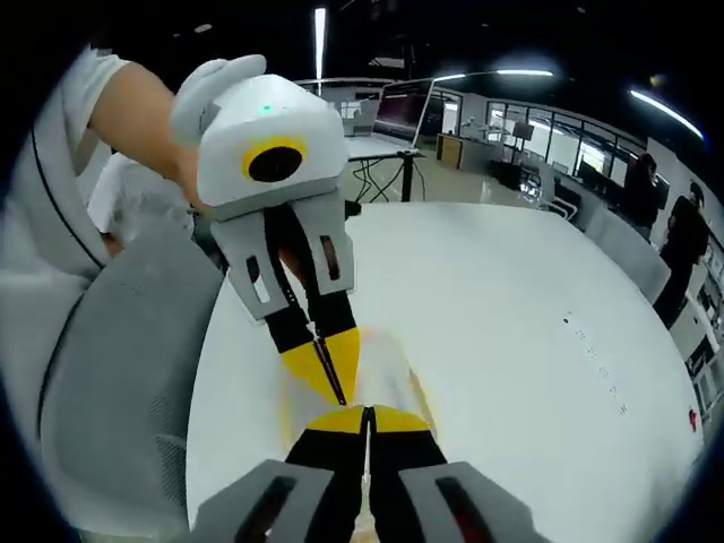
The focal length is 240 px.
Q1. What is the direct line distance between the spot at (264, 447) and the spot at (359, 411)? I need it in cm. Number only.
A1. 16.9

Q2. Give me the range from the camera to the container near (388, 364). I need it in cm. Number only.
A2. 27.1

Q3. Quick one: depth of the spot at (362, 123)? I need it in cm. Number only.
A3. 427.7

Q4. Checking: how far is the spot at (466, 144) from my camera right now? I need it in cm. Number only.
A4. 362.2

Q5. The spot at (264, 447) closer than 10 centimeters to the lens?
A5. no

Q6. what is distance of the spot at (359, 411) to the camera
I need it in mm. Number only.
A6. 102

